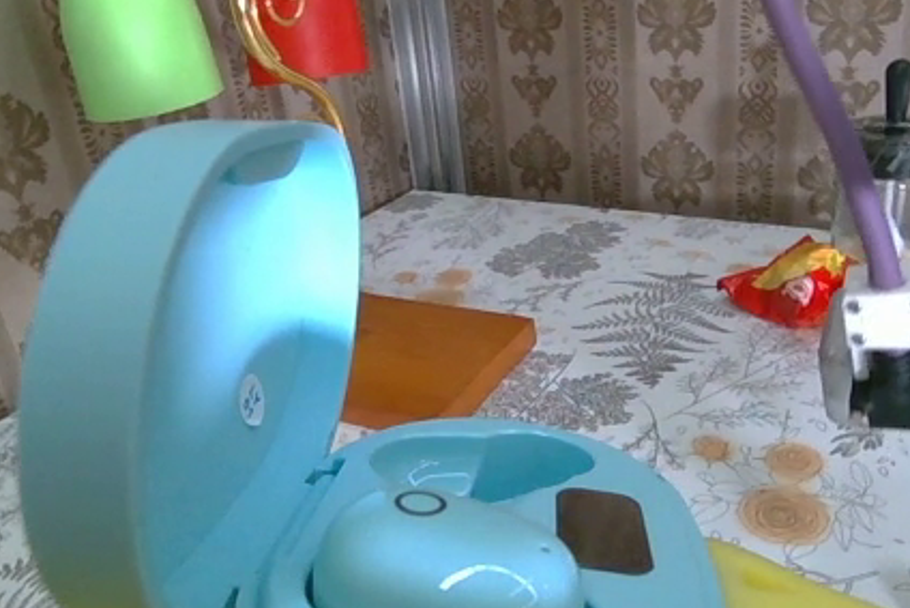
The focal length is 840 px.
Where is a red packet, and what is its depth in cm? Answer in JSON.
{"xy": [790, 293], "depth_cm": 51.4}
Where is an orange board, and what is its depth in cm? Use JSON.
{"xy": [432, 362], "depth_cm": 50.0}
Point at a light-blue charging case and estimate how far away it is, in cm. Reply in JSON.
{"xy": [183, 486], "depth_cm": 6.8}
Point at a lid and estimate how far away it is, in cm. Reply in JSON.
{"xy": [189, 353], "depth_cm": 7.1}
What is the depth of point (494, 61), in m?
0.821
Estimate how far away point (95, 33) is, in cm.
46.4
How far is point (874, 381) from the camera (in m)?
0.207
